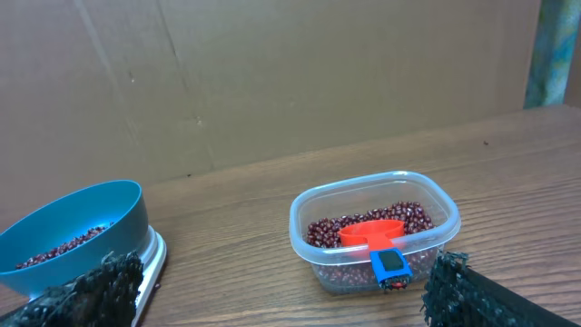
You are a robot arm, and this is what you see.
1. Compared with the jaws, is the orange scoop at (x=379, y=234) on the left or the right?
right
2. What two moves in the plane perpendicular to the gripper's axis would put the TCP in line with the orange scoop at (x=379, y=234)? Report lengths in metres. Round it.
0.08 right; 0.09 down
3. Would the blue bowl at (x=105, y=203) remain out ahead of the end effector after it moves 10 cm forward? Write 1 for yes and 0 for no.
1
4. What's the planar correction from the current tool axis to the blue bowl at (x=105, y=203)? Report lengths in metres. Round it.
0.27 left; 0.16 down
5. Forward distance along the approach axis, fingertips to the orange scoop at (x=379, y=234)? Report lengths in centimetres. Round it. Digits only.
14
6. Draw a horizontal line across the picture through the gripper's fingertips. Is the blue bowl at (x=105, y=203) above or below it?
above
